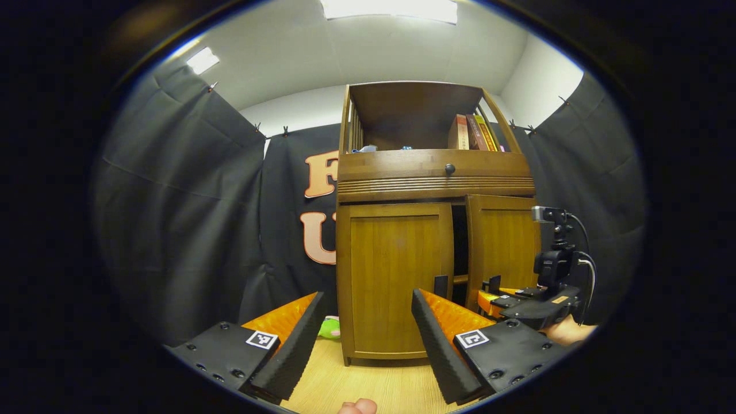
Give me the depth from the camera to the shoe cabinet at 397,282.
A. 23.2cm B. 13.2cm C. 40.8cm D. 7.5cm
C. 40.8cm
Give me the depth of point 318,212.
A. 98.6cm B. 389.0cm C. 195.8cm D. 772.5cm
A. 98.6cm
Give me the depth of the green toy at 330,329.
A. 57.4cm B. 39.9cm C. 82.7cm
A. 57.4cm
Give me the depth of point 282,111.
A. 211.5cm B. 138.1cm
A. 211.5cm
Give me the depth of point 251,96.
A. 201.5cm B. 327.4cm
A. 201.5cm
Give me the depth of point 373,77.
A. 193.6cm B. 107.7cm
A. 193.6cm
